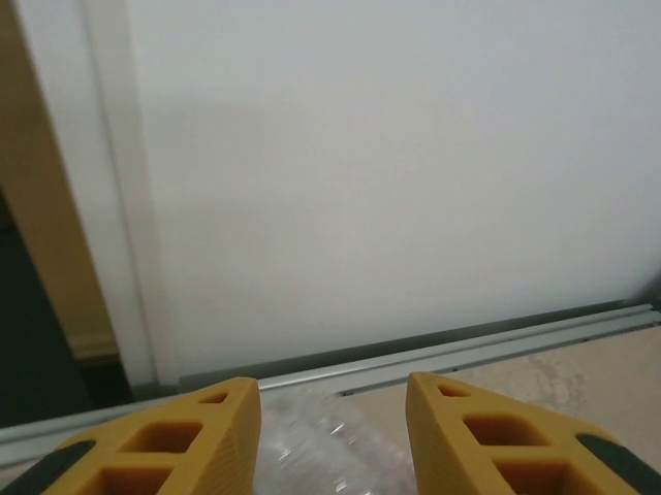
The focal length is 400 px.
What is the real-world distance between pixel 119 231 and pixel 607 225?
2.245 ft

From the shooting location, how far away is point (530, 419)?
0.224 ft

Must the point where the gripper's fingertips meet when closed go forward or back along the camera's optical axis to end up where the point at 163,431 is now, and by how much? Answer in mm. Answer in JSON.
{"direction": "back", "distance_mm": 22}

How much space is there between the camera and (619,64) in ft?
1.388

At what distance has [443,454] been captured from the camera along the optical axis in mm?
66

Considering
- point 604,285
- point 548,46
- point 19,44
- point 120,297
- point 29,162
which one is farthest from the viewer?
point 604,285

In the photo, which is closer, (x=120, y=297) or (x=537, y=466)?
(x=537, y=466)

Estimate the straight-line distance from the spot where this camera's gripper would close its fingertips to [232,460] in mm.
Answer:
29

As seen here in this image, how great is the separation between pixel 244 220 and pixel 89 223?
0.468 ft

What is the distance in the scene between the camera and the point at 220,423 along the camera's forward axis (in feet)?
0.227

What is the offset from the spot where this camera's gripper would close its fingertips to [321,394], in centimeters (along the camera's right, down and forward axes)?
(-0.7, 16.0, 42.8)

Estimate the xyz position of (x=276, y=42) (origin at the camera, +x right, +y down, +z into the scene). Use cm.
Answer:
(-3.9, -15.8, 31.3)

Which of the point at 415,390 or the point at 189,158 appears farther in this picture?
the point at 189,158

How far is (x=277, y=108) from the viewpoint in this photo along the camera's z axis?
34.8 centimetres

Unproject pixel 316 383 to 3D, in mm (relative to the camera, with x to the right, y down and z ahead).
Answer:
(-13, 186, 541)

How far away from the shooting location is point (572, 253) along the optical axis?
649 mm

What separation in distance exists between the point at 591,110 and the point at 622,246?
346 millimetres

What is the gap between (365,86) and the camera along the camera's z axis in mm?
358

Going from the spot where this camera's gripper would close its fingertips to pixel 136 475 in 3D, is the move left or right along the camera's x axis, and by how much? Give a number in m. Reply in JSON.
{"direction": "left", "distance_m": 0.029}

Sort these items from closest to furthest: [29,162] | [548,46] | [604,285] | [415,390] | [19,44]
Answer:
1. [415,390]
2. [19,44]
3. [29,162]
4. [548,46]
5. [604,285]

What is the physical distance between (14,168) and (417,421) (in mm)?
361

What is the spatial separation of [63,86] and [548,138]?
48.3 centimetres

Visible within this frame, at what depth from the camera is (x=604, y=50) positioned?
40.6 centimetres

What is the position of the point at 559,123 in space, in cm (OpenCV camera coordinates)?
(26.5, -13.9, 45.4)

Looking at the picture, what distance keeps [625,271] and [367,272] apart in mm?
557

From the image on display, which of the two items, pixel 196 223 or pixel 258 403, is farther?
pixel 196 223

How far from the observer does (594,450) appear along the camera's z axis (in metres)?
0.059
